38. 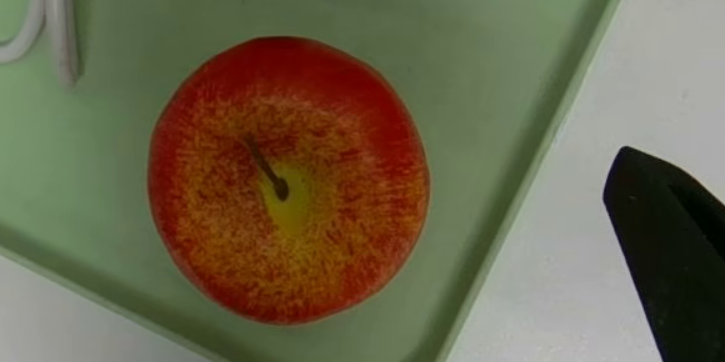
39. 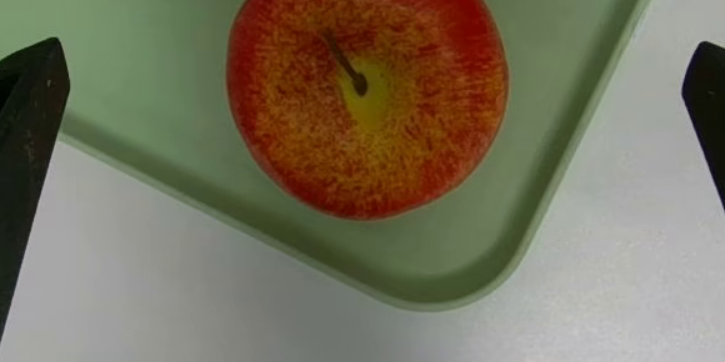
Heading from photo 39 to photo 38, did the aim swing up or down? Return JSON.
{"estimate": "up"}
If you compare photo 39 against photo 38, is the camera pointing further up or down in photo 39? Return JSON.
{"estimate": "down"}
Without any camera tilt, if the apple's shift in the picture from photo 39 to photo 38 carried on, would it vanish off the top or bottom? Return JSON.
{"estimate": "bottom"}
